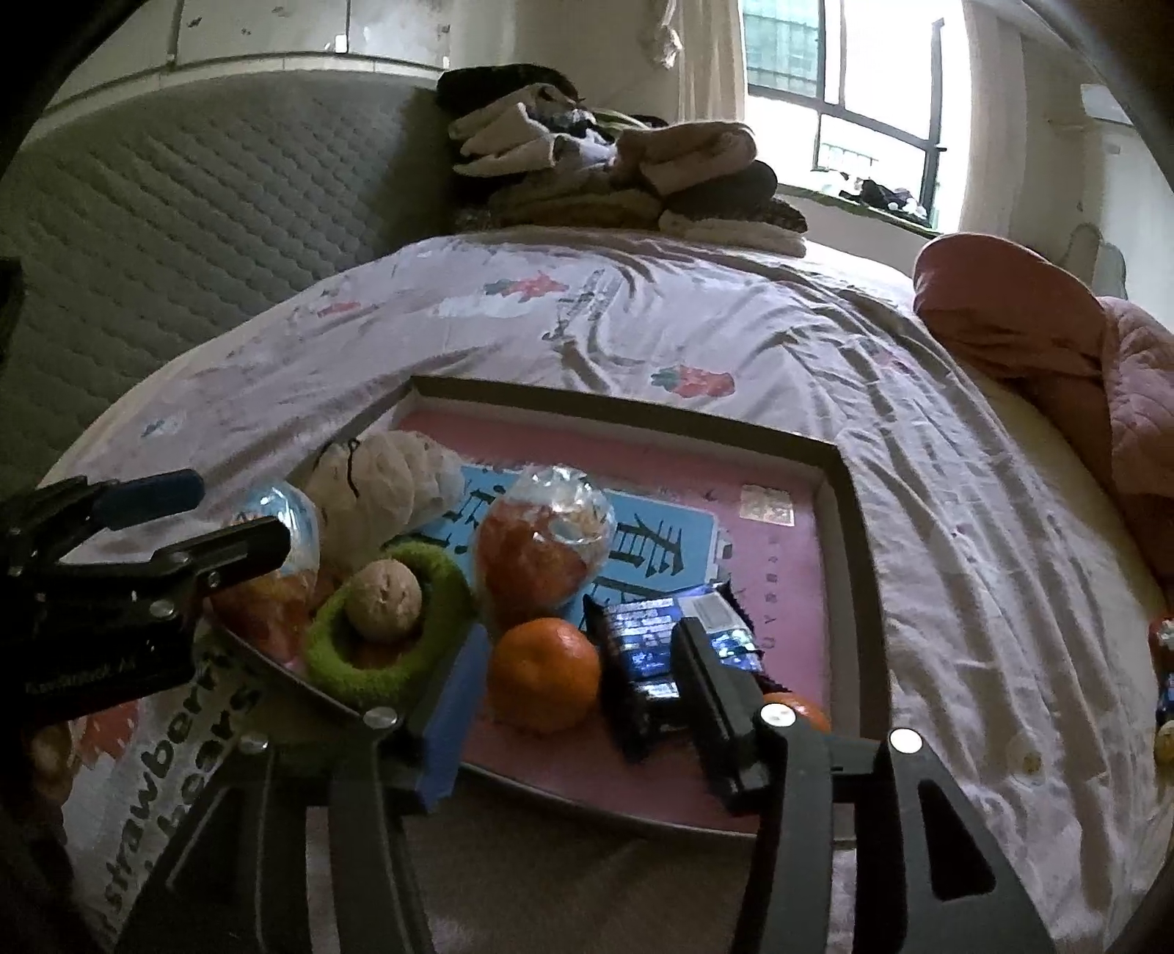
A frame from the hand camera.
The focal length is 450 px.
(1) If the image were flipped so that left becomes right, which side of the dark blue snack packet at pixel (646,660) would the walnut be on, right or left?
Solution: Right.
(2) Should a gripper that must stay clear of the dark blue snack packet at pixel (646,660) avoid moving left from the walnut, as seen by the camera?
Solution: No.
